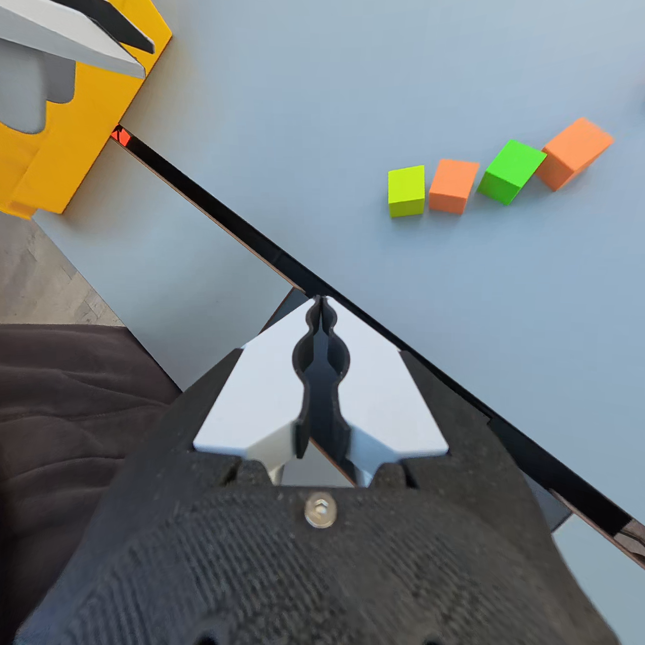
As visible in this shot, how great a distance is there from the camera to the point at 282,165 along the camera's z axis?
264 millimetres

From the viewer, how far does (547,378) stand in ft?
0.608

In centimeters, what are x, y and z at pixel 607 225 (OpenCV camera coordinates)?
(19.1, -6.5, 18.2)

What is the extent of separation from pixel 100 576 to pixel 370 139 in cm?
29.1

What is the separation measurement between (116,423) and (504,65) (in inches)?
16.59

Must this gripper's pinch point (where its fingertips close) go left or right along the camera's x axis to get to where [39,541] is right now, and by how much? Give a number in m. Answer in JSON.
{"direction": "left", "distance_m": 0.158}

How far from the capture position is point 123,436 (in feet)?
0.730

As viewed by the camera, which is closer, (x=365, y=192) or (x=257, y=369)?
(x=257, y=369)

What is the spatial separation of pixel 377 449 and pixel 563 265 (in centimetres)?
20.8

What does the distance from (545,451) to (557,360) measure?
2.48 inches

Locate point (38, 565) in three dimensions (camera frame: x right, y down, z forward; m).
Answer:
(-0.152, 0.130, 0.145)

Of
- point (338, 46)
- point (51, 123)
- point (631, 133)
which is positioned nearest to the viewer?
point (631, 133)

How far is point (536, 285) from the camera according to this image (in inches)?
7.56

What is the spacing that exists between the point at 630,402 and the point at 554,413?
0.041 m

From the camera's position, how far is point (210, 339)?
27.5 cm

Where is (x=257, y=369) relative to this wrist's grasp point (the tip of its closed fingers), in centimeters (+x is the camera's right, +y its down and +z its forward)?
(-2.1, 2.9, -6.6)

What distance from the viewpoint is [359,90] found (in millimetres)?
245

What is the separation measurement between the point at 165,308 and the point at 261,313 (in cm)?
11.9

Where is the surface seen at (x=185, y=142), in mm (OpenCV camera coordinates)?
(-154, -202, 305)

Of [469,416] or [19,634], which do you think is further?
[469,416]

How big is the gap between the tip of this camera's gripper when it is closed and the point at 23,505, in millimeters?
211

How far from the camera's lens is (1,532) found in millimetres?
143

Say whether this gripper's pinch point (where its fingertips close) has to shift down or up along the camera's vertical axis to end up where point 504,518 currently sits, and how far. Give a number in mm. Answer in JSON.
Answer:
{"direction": "down", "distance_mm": 52}

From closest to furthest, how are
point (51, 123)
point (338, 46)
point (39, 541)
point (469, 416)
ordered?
point (469, 416) < point (39, 541) < point (338, 46) < point (51, 123)

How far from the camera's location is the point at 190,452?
0.208 ft

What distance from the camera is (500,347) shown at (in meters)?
0.196

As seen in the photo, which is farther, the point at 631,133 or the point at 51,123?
the point at 51,123
